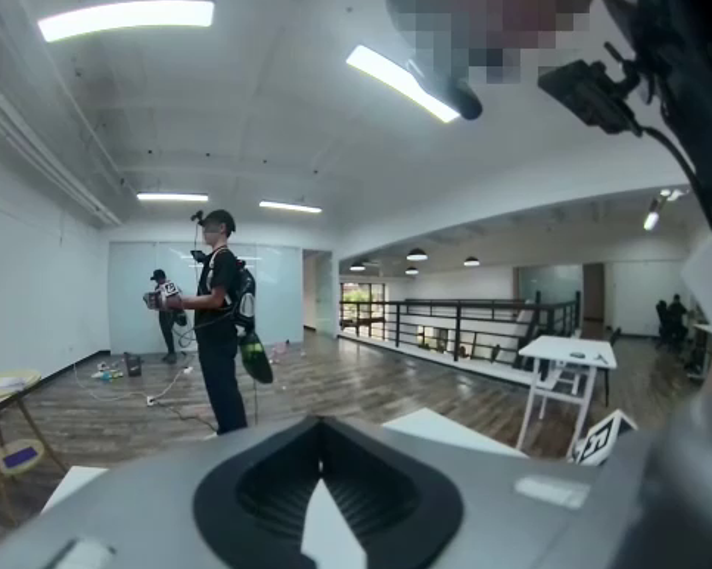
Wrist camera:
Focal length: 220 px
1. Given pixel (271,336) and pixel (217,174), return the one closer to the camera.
pixel (217,174)
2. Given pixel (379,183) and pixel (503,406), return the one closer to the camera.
pixel (503,406)
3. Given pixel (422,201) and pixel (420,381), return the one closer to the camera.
pixel (420,381)
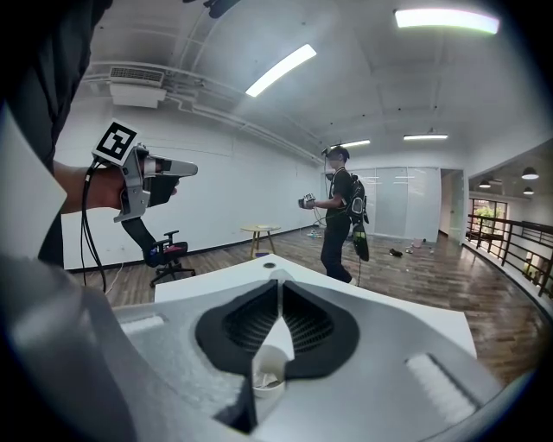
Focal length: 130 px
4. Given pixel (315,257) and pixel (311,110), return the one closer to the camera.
pixel (315,257)
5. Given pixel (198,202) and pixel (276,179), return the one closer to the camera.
pixel (198,202)
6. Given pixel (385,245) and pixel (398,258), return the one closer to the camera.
pixel (398,258)
